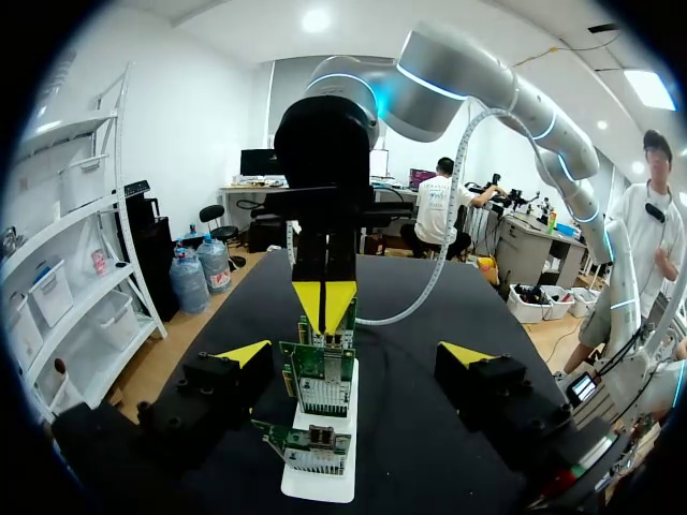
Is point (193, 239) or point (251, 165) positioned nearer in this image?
point (193, 239)

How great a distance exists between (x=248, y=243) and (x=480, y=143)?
130.18 inches

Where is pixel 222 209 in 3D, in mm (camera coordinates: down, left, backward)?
(-540, 1340, -1992)

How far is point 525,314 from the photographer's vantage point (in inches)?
56.16

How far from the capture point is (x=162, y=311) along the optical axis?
118.4 cm

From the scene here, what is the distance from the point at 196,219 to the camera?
195.9cm

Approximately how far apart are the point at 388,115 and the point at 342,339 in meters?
0.284

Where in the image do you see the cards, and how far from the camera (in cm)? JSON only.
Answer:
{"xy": [319, 378], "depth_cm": 18.9}

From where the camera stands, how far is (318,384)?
0.193 m

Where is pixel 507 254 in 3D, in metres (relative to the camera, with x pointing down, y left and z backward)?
(-0.070, -1.399, -1.720)

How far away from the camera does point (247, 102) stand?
2296mm

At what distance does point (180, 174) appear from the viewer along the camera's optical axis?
5.184ft

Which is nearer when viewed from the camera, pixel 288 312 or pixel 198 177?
pixel 288 312

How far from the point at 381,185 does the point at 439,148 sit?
41.35 inches

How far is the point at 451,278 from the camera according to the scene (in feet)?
1.993

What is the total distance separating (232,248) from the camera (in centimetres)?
256.4

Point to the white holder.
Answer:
(321, 485)

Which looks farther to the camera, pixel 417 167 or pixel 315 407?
pixel 417 167

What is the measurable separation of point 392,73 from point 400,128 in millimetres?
75
